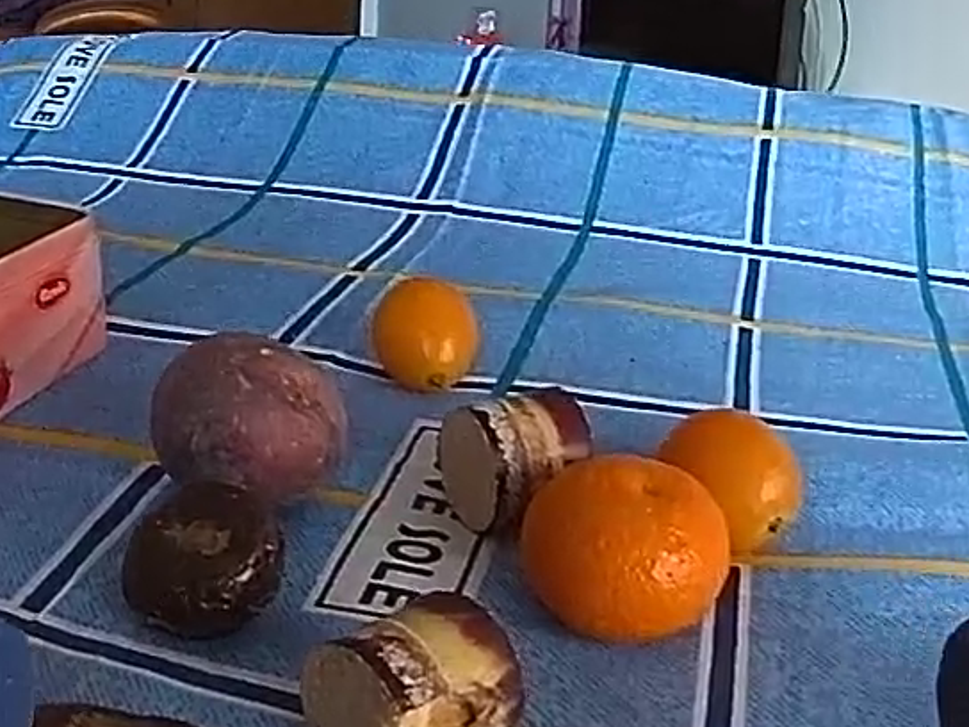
[request] Suppose the dark brown fruit at pixel (207, 547) leans over sideways onto the large orange at pixel (624, 539). Which side of the dark brown fruit at pixel (207, 547) should be propped, right or left, camera's view?
[reply] right
[request] Slicing the image top to bottom at a point between the large orange at pixel (624, 539) and the dark brown fruit at pixel (207, 547), would the dark brown fruit at pixel (207, 547) be in the left or right half?
[reply] left
